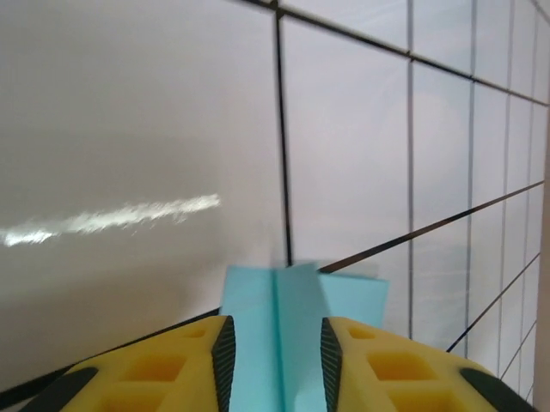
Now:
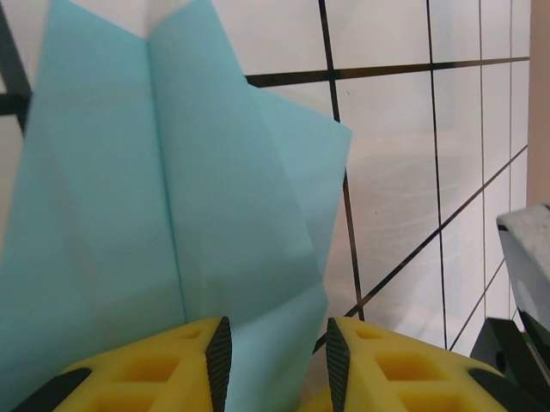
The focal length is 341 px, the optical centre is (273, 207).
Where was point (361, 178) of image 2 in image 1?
[419, 300]
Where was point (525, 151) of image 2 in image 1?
[538, 258]
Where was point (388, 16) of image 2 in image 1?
[446, 187]
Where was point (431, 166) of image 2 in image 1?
[464, 284]
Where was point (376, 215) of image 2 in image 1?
[426, 325]
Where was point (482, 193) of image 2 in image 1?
[500, 299]
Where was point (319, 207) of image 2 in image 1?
[395, 323]
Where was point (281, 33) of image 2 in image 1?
[389, 218]
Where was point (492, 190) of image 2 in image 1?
[508, 295]
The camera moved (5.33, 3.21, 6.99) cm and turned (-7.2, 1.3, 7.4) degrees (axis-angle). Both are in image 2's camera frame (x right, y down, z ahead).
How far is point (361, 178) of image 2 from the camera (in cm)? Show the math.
Match in image 1: (419, 300)
Lens distortion: small
With the camera's turn undone = (419, 300) rotated by (7.2, -1.3, -7.4) degrees = (415, 236)
Disparity in y = 236 - 178 = 58 px
Pixels from centre = 236 - 207 = 29 px
Depth = (focal length * move down - pixels from centre * move ahead) / disparity = (341 * 3.21 - 29 * 6.99) / 58 = (1094.61 - 202.71) / 58 = 891.9 / 58 = 15.4 cm
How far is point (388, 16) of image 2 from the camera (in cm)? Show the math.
Match in image 1: (446, 187)
Lens distortion: small
With the camera's turn undone = (446, 187) rotated by (7.2, -1.3, -7.4) degrees = (433, 122)
Disparity in y = 122 - 16 = 106 px
Pixels from centre = 122 - 207 = -85 px
Depth = (focal length * move down - pixels from centre * move ahead) / disparity = (341 * 3.21 - (-85) * 6.99) / 106 = (1094.61 - (-594.15)) / 106 = 1688.76 / 106 = 15.9 cm
